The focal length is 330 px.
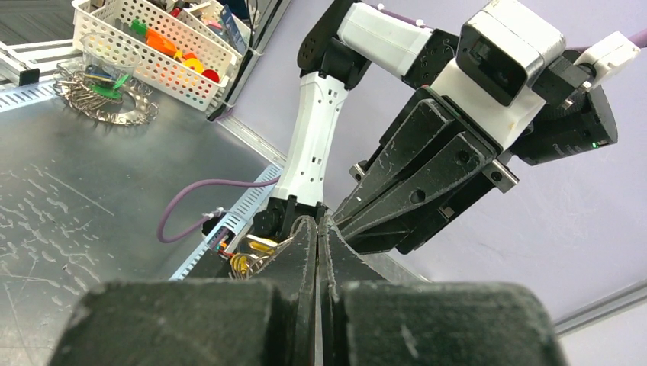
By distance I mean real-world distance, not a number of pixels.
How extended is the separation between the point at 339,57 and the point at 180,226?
350 millimetres

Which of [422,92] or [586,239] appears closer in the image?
[422,92]

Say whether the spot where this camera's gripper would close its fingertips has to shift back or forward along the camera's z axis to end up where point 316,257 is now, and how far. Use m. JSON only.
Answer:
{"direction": "back", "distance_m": 0.052}

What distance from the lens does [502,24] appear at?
0.153 metres

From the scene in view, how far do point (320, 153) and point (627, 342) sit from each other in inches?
31.83

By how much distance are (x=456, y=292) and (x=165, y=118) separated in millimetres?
716

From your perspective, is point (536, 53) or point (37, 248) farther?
point (37, 248)

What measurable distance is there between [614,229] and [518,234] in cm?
18.2

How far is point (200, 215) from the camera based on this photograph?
0.548 metres

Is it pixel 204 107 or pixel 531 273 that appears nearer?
pixel 204 107

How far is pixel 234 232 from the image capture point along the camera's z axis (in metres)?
0.569

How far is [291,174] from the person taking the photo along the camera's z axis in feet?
1.561

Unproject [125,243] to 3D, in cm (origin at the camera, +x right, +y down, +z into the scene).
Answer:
(-26.5, 8.1, 44.3)

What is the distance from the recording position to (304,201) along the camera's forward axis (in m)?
0.477

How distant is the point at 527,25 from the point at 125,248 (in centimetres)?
48.6

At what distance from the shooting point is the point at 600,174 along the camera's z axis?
65.7cm

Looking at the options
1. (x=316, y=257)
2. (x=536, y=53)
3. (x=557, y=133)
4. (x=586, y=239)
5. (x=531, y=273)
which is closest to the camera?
(x=316, y=257)

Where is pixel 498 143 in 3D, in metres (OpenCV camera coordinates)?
(0.101, -0.023, 0.188)

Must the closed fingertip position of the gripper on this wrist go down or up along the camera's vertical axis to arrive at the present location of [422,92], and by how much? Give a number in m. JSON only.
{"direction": "up", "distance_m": 0.072}

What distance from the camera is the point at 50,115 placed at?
0.508 m

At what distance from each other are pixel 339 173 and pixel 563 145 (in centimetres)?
59.1

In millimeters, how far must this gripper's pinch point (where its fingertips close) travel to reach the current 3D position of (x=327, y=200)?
698

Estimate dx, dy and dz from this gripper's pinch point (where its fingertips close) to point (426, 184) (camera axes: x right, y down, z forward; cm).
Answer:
(6.1, -1.7, 3.9)

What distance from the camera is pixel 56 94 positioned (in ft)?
1.762

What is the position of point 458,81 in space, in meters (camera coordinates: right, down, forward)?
(0.081, -0.061, 0.196)

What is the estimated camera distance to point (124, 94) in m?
0.622

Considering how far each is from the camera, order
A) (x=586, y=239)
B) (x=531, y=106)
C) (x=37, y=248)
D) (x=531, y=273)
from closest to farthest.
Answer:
(x=531, y=106) → (x=37, y=248) → (x=586, y=239) → (x=531, y=273)
